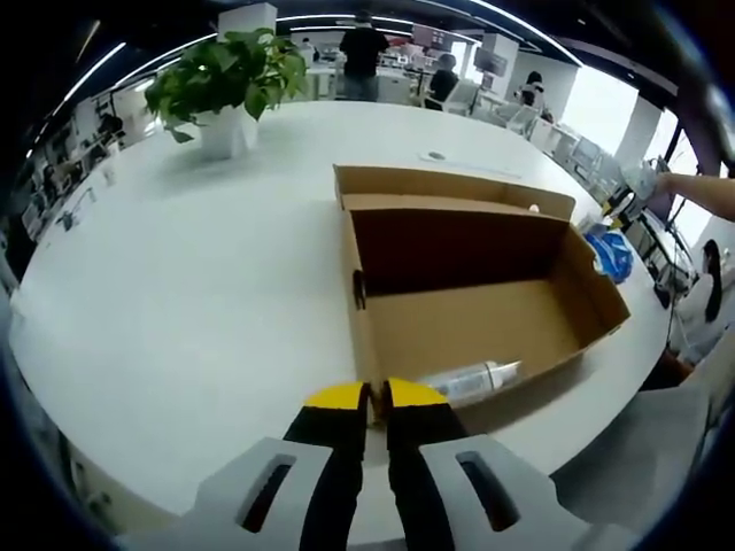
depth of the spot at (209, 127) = 34 centimetres
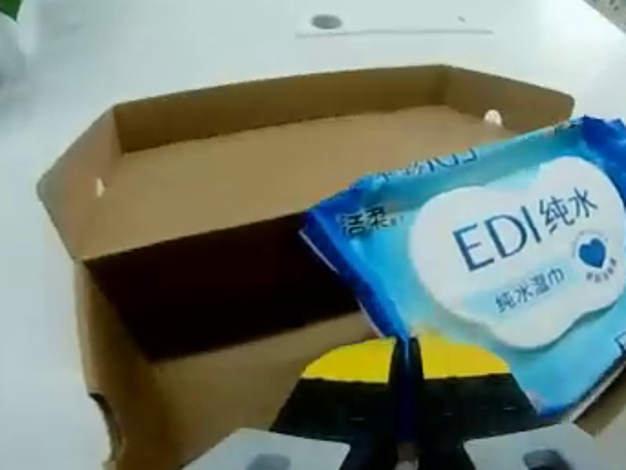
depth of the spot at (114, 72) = 37 centimetres
